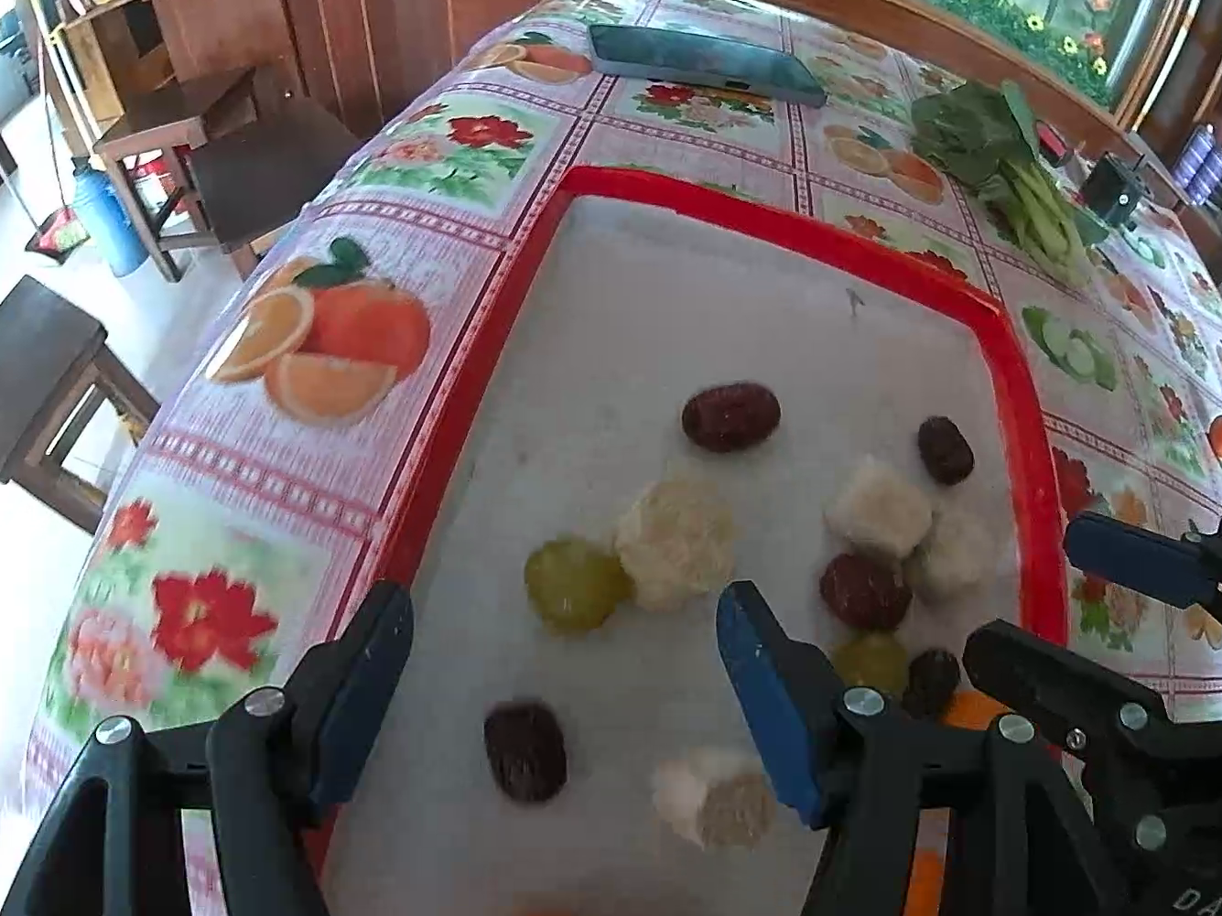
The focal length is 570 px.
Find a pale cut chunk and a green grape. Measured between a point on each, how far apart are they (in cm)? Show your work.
Pale cut chunk: at (677, 542), depth ≈ 12.5 cm
Green grape: at (577, 583), depth ≈ 13.6 cm
Gap in the image plane ≈ 2.6 cm
Depth gap = 13.6 − 12.5 = 1.1 cm
Straight-line distance = √(gap in the image plane² + depth gap²) = √(2.6² + 1.1²) = 2.8 cm
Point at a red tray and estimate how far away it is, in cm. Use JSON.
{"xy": [1030, 409], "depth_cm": 16.4}
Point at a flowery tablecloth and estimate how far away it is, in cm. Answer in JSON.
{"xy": [389, 226], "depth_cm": 20.8}
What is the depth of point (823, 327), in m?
0.204
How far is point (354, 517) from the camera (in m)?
0.156
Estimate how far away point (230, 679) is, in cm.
12.8
